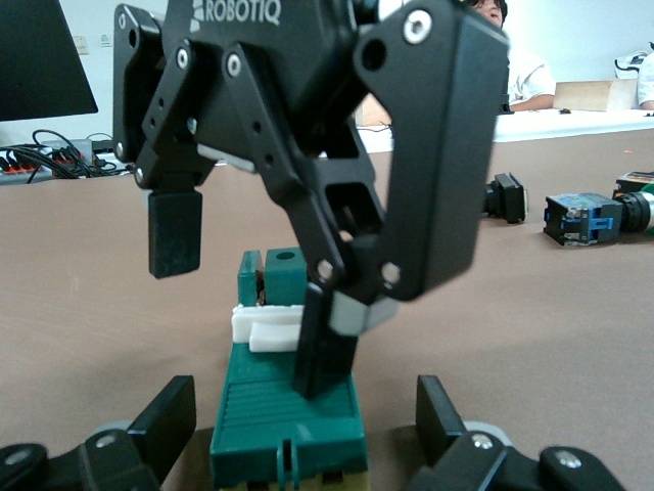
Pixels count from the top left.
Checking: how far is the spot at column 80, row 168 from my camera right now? 718 mm.
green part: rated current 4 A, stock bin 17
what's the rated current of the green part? 4 A
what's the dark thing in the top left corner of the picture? part of a black monitor or screen
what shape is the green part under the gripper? it's a long, boxy block with ridges along its side.
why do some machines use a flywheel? a flywheel stores rotational energy and helps keep the machine's speed steady.
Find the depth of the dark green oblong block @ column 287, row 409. 119 mm.
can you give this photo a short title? robot gripper over a green connector
